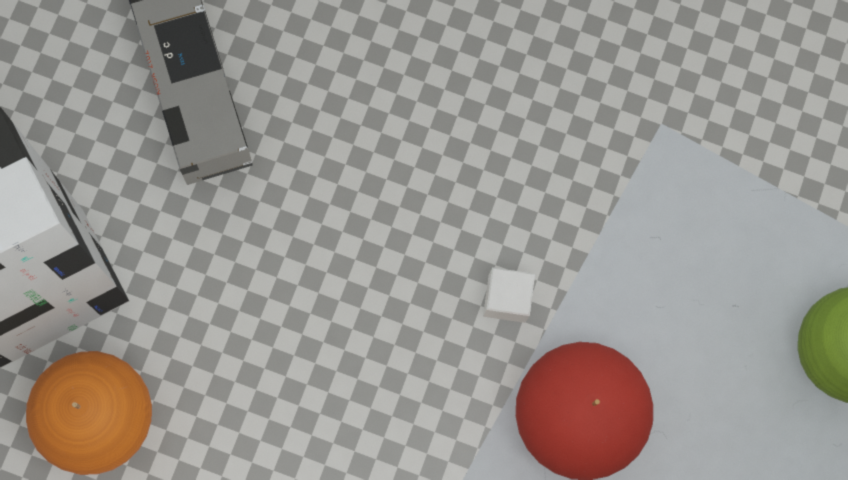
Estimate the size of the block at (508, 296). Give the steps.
Real span ~ 2.9 cm
Edge pixels: (505, 319), (512, 270)
Span in the image = sqrt((512 - 505)**2 + (319 - 270)**2) = 49 px
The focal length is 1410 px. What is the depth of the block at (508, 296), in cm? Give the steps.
Distance from the camera = focal length * real span / span in the image = 1410 * 2.9 / 49 = 83.4 cm
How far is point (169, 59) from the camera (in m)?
0.827
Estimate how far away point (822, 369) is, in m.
0.794
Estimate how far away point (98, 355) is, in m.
0.778
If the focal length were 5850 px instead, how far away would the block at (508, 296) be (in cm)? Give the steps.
Distance from the camera = focal length * real span / span in the image = 5850 * 2.9 / 49 = 346.2 cm
